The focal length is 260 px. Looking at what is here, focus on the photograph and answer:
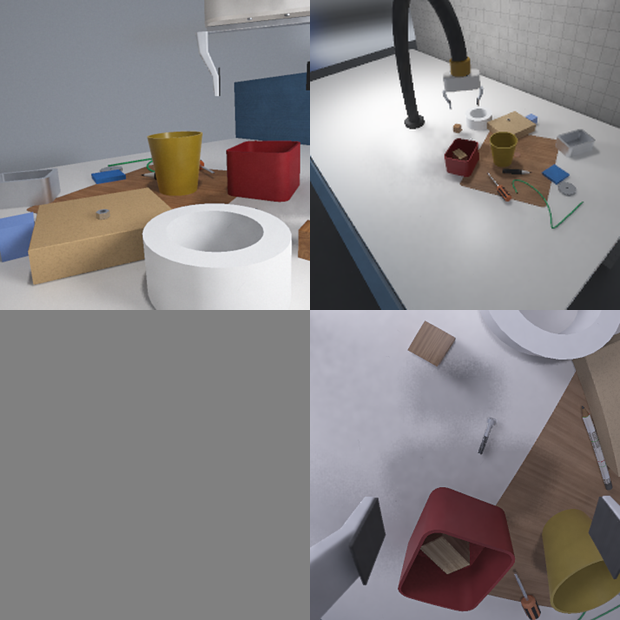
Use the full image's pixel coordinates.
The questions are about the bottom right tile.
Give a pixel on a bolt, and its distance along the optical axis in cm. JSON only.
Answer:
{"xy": [487, 433], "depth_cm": 23.8}

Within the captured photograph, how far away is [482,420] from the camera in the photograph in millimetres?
240

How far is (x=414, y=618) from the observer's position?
1.273 ft

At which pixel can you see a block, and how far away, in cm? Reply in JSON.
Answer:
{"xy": [432, 343], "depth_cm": 18.4}

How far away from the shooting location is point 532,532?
0.983ft

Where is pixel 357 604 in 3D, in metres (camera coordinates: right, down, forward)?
(-0.186, 0.240, 0.375)

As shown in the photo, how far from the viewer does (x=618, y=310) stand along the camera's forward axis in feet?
0.493

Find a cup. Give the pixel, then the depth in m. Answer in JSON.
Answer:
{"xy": [572, 557], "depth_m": 0.215}

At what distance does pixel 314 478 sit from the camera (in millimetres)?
266

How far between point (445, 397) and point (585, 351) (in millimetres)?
128

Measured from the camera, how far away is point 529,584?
345 millimetres

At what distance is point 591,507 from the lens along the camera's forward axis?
286mm

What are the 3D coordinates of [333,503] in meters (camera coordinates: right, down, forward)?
(-0.159, 0.046, 0.281)

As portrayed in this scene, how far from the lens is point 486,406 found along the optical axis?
0.234m

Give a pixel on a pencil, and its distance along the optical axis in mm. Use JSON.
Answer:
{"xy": [597, 448], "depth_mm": 243}

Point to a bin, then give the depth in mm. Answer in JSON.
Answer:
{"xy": [466, 526], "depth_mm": 227}
